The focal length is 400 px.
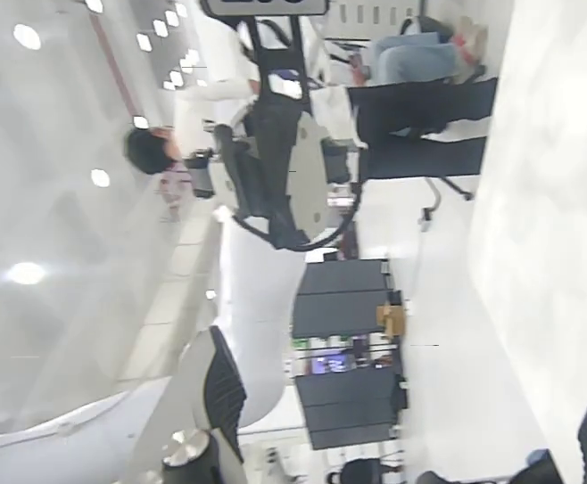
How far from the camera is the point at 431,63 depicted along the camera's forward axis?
2049 mm

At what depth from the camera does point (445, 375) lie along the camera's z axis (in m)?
3.000

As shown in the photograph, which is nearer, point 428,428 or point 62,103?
point 428,428

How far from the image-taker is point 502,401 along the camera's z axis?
5.974 feet

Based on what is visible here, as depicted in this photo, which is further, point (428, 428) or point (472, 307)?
point (428, 428)

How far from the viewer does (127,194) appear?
631.2cm

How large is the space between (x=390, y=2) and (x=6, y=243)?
420.5cm

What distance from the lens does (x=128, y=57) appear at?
250.12 inches

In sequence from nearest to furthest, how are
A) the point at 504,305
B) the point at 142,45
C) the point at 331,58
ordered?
the point at 504,305, the point at 331,58, the point at 142,45

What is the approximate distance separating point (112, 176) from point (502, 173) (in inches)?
246.29

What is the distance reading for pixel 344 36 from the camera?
128.33 inches

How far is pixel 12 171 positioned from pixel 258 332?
205.94 inches

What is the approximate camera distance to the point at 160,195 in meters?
6.834

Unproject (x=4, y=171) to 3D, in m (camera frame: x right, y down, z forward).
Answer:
(-2.568, -0.582, 4.971)

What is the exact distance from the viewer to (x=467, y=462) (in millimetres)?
2445

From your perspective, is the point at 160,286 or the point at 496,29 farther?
the point at 160,286

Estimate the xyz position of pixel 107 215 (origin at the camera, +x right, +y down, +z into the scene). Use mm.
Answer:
(-2143, -249, 6003)

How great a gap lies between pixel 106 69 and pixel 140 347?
138.25 inches

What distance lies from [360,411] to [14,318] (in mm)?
3683

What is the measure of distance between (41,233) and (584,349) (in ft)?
18.528

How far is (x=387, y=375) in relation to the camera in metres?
4.637

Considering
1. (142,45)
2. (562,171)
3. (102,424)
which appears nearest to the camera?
(562,171)

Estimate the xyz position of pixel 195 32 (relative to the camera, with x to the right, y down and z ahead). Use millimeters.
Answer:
(-1101, -2690, 6367)
